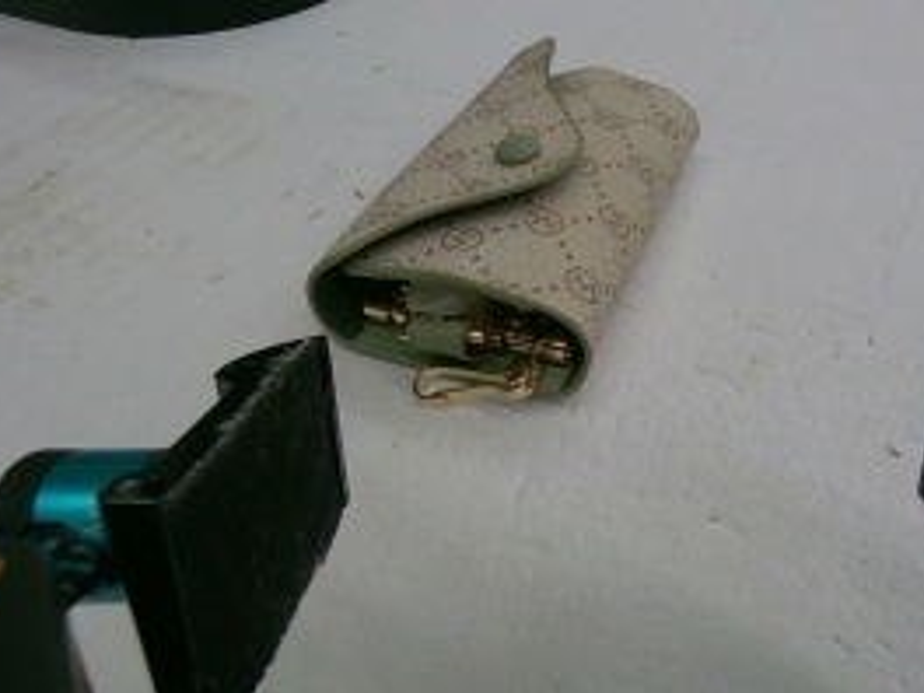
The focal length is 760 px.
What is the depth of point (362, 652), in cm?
12.6
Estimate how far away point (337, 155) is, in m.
0.229
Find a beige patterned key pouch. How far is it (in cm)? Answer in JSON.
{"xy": [474, 271], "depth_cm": 15.1}
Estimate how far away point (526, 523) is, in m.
0.143
